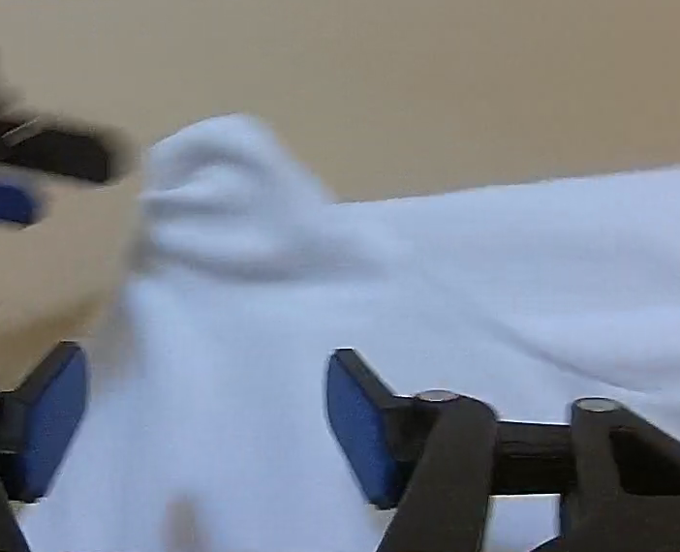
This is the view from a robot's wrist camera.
estimated depth of pixel column 632, row 81: 32.3 centimeters.
pixel column 478, row 8 depth estimate: 38.7 centimeters.
depth of pixel column 657, row 5: 34.3 centimeters.
more distant of pixel column 39, row 285 / pixel column 609, row 127: Pixel column 39, row 285.
